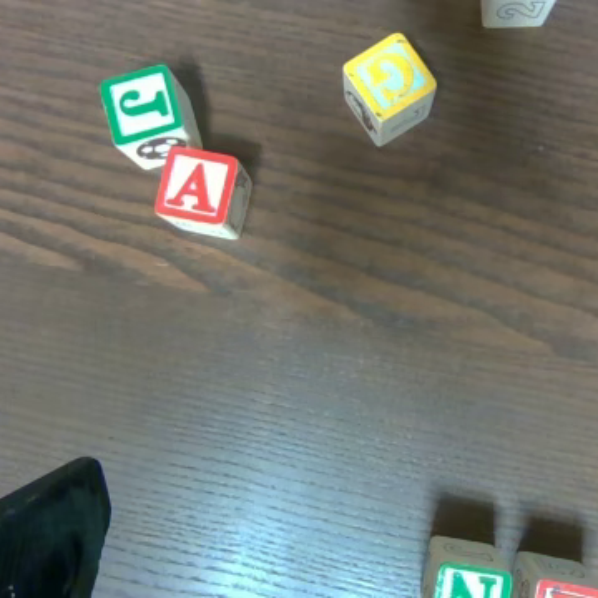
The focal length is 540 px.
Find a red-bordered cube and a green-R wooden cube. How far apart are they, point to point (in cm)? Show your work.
Red-bordered cube: at (203, 193), depth ≈ 22.3 cm
Green-R wooden cube: at (145, 97), depth ≈ 22.6 cm
Difference in the image plane ≈ 4.9 cm
Depth difference = 22.6 − 22.3 = 0.3 cm
Distance = √(difference in the image plane² + depth difference²) = √(4.9² + 0.3²) = 4.9 cm
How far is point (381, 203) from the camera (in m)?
0.254
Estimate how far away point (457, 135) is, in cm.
25.6
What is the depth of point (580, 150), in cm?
25.5
